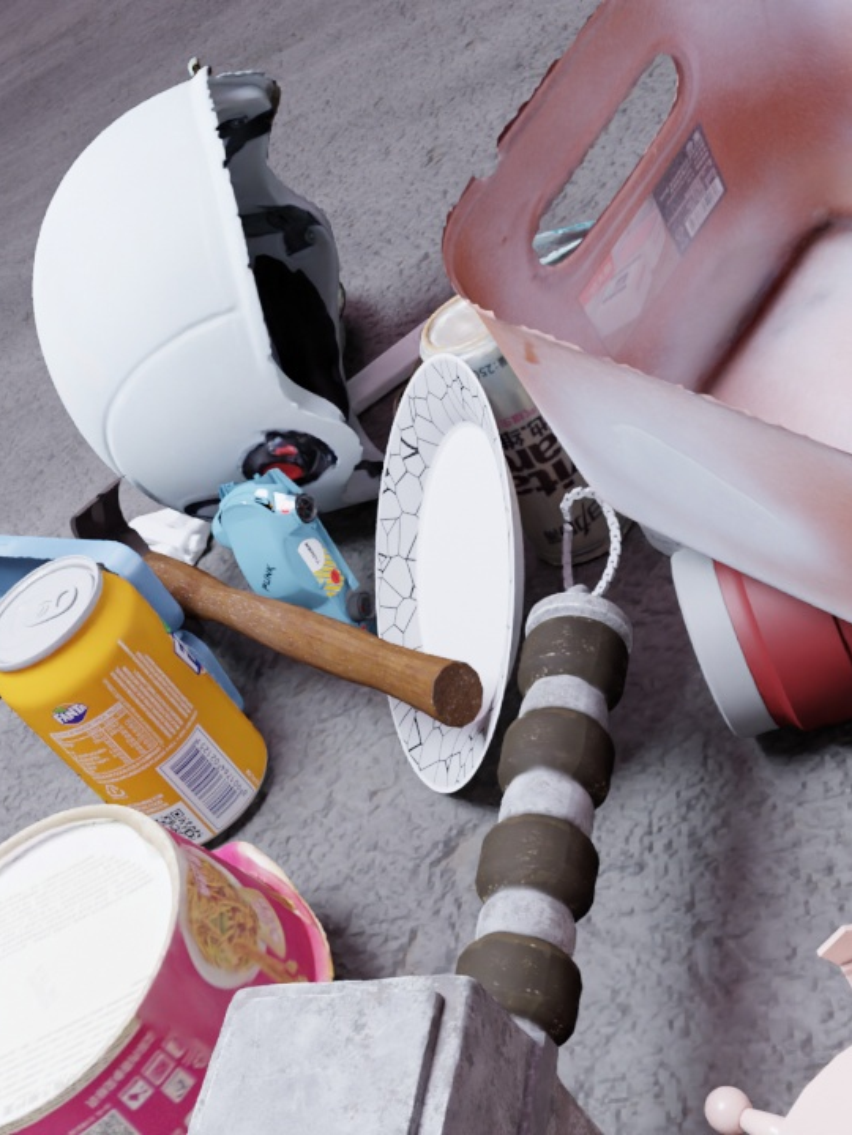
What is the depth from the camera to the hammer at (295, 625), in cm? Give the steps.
Opposite edges: (79, 510), (479, 715)
Physical size across the line of sight ≈ 21.5 cm
Size in the image = √((479 − 79)² + (715 − 510)²) = 449 px
Focal length ≈ 1450 px
Distance = focal length × physical size ÷ size in the image = 1450 × 21.5 ÷ 449 = 69.4 cm
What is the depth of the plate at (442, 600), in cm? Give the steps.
Opposite edges: (450, 355), (450, 793)
Physical size across the line of sight ≈ 19.2 cm
Size in the image = 793 − 355 = 438 px
Distance = focal length × physical size ÷ size in the image = 1450 × 19.2 ÷ 438 = 63.6 cm
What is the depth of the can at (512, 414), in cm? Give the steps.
Opposite edges: (438, 308), (584, 562)
Physical size across the line of sight ≈ 13.8 cm
Size in the image = √((584 − 438)² + (562 − 308)²) = 293 px
Distance = focal length × physical size ÷ size in the image = 1450 × 13.8 ÷ 293 = 68.3 cm
